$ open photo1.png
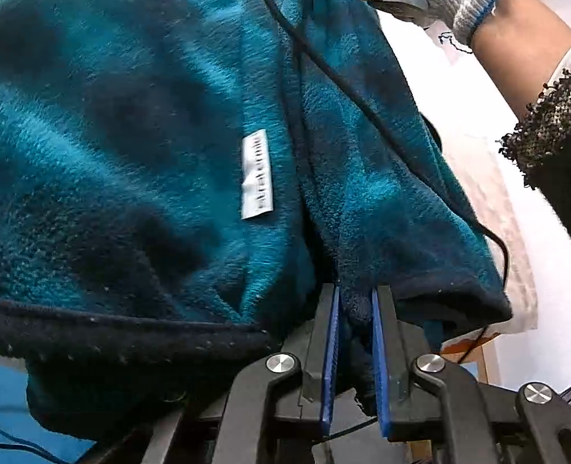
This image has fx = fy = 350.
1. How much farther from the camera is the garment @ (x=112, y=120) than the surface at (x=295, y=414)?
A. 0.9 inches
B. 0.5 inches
A
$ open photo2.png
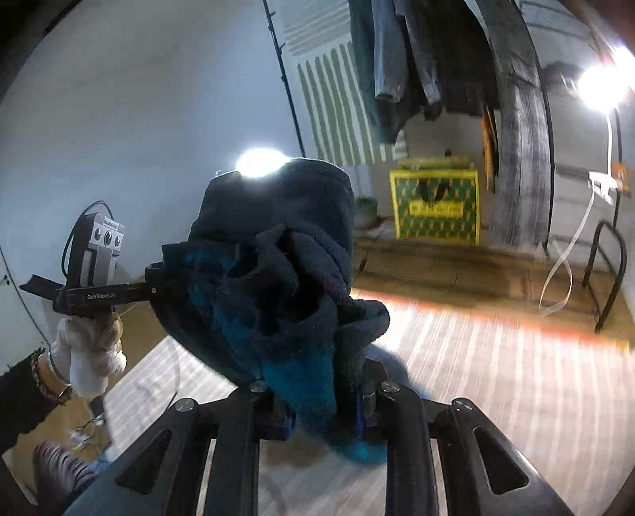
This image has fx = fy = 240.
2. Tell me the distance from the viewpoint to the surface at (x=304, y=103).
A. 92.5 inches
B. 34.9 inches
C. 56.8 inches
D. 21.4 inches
B
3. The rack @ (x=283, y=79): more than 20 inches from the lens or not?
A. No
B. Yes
B
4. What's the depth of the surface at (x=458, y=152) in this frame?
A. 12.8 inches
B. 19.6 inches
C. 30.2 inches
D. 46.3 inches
C
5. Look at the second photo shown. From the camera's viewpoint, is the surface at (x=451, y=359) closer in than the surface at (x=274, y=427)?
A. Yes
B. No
B
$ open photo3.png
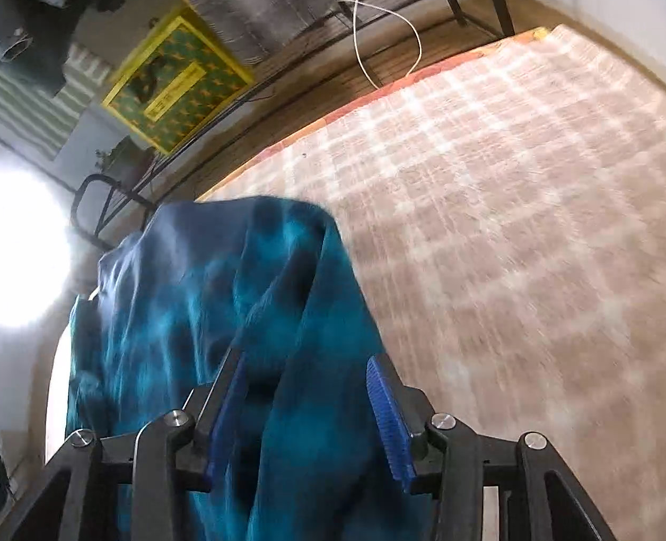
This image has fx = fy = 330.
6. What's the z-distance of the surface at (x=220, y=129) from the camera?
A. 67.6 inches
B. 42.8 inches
B
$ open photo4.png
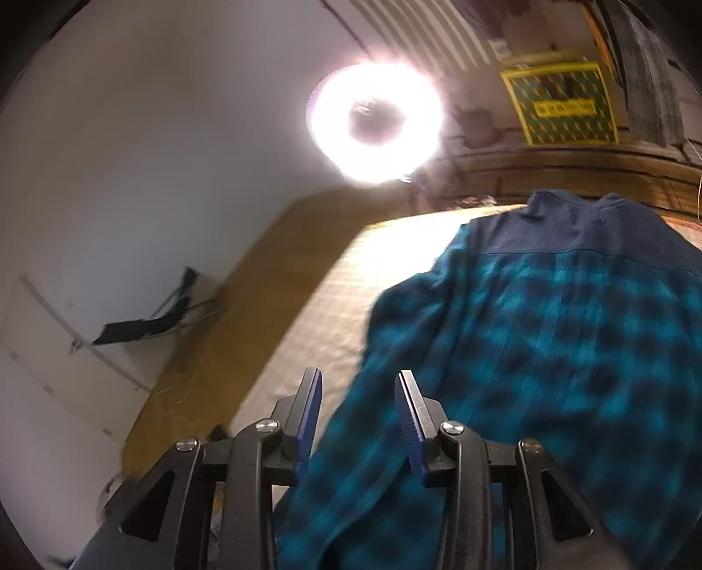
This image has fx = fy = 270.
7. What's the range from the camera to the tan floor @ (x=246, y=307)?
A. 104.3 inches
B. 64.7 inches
B
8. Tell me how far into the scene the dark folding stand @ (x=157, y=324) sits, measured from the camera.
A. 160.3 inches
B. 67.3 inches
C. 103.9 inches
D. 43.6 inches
B
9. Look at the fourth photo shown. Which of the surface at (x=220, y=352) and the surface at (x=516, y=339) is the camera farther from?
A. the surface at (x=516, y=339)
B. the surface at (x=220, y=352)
B
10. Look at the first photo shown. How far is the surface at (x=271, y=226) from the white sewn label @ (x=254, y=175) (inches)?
0.7 inches
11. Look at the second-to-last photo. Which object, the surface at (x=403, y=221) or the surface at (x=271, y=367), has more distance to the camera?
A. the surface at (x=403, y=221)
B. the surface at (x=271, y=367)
A
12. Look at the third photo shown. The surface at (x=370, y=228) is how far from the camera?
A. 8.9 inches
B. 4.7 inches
A
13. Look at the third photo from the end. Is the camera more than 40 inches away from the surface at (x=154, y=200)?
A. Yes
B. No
A
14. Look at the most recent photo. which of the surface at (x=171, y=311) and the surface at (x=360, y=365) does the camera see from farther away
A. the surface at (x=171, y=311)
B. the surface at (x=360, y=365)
A
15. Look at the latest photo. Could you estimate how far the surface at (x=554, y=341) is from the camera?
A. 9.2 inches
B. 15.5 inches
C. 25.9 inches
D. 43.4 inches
A
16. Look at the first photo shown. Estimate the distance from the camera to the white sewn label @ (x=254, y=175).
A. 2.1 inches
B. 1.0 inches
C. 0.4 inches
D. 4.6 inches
D
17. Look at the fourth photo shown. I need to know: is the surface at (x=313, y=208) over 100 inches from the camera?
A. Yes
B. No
B
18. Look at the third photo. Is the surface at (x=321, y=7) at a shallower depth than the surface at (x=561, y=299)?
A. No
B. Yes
A
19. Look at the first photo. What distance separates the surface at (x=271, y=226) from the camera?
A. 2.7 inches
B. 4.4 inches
B
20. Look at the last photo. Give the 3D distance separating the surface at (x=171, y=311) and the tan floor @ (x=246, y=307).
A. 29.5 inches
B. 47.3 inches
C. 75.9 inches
A
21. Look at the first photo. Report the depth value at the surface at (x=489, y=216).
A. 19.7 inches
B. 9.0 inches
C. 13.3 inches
A
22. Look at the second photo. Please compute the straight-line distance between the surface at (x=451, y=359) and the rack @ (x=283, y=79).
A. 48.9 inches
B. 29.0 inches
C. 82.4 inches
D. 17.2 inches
A
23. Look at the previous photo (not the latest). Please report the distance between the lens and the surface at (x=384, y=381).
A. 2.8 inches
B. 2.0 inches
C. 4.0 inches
C
